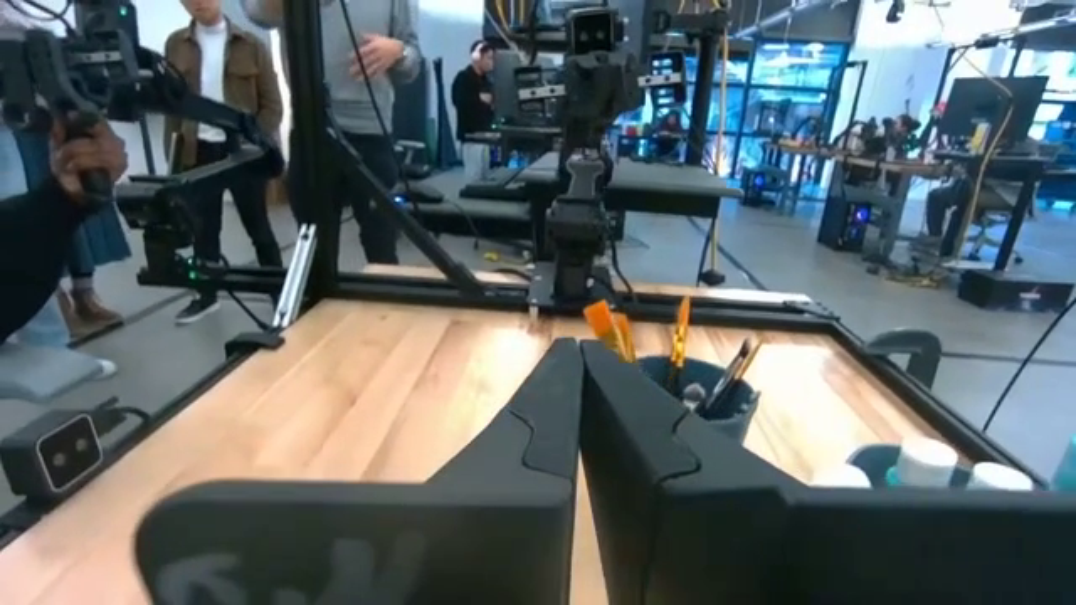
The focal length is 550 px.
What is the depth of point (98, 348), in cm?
235.2
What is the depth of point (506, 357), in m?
0.636
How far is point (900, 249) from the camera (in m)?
4.296
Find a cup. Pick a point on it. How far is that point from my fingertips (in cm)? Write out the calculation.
Where the fingertips would meet: at (586, 397), depth ≈ 10.9 cm
Cup: at (996, 476), depth ≈ 29.4 cm
Ahead = object depth − fingertip depth = 29.4 − 10.9 = 18.5 cm
Right of the fingertips ≈ 24.3 cm
Down from the fingertips ≈ 7.5 cm
Total distance = √(ahead² + right² + down²) = √(18.5² + 24.3² + 7.5²) = 31.4 cm
